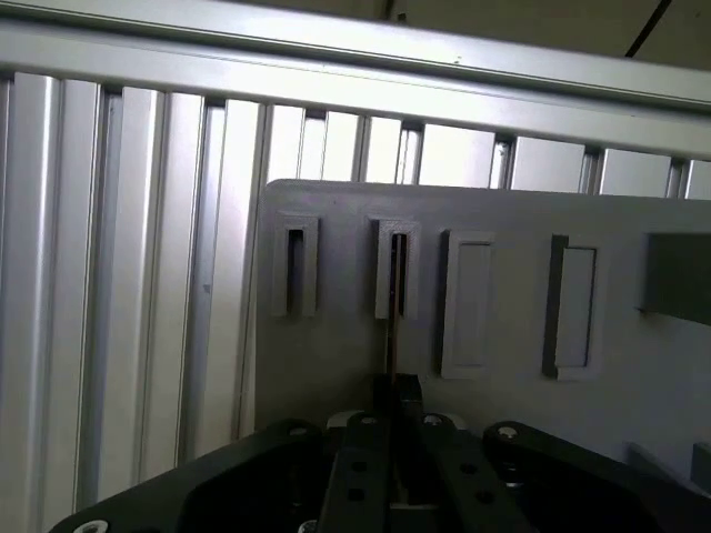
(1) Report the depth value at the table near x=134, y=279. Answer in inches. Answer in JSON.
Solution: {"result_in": 6.9}
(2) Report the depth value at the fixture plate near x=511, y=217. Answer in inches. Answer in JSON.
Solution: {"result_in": 6.8}
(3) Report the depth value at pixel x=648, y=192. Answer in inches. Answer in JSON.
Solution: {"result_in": 7.3}
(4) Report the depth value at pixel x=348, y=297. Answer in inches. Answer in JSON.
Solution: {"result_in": 6.7}
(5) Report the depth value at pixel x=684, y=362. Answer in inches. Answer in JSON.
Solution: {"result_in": 7.3}
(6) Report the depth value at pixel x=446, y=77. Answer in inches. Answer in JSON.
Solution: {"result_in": 7.1}
